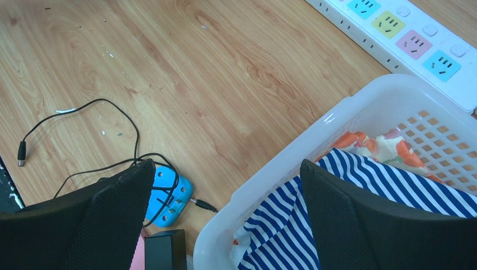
Suppose the white perforated plastic basket at (398, 101) gets flicked horizontally so it leaves the picture as soon as possible. Does it go left or right?
(A) right
(B) left
=> (A) right
If the black plug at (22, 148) were slid left in the camera's view with the gripper held still, would the two get closer?
(A) yes
(B) no
=> (B) no
If the next step is backing off from the black plug, which way, right or left in the camera image, should the gripper head?
(A) left
(B) right
=> (B) right
